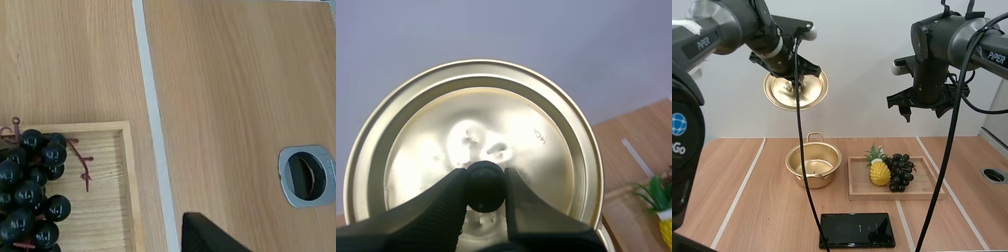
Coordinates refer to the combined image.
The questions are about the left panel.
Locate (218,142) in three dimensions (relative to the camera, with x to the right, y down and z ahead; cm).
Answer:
(5.4, 1.8, 40.1)

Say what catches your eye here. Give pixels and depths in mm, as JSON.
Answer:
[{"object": "grapes", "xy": [18, 213], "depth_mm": 255}]

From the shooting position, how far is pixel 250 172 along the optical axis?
40.5 centimetres

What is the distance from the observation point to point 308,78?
0.464m

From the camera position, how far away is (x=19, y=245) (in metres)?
0.254

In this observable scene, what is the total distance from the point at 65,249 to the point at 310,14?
413 mm

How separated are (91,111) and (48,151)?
85mm

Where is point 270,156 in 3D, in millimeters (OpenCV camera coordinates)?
(112, 34, 419)

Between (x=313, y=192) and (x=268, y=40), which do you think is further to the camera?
(x=268, y=40)

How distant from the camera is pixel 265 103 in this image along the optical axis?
1.423 ft

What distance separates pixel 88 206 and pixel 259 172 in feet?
0.627

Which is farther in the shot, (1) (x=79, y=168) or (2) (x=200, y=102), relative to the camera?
(2) (x=200, y=102)

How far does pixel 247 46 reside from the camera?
44.5cm

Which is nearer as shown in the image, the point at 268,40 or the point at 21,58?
the point at 21,58

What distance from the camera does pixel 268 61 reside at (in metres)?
0.450

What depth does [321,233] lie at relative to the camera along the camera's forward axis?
0.418 metres

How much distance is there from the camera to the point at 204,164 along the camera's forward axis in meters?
0.389

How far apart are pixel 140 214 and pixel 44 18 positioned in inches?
8.79
